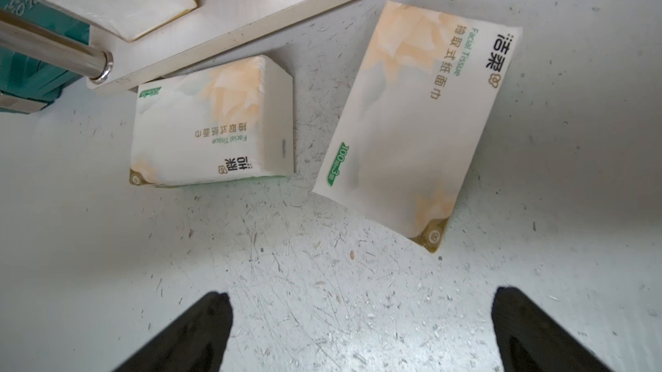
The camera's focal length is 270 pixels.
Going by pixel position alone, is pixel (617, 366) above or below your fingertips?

Below

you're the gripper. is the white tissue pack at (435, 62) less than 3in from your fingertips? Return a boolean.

False

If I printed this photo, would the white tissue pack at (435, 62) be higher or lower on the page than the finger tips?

Higher

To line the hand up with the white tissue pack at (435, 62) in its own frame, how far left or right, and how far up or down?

Right 2.0in, up 2.2in

